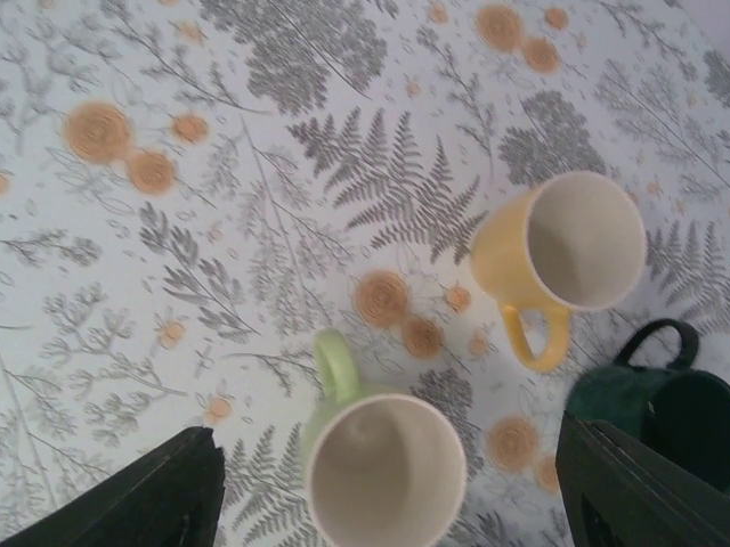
In a photo editor, should I drag the pale green cup at 379,462 left or right to bring it horizontally closer to the dark green cup at 668,416? Answer: Right
If the pale green cup at 379,462 stays put and the yellow cup at 561,244 is nudged sideways toward it, is the yellow cup at 561,244 nudged left or right? Answer: Left
Using screen coordinates where y increases downward, is the dy needed to move a cursor from the yellow cup at 561,244 to the pale green cup at 379,462 positive or negative? Answer: Positive
If someone viewed this photo upside down, would the yellow cup at 561,244 look higher than the dark green cup at 668,416 to them? Answer: No
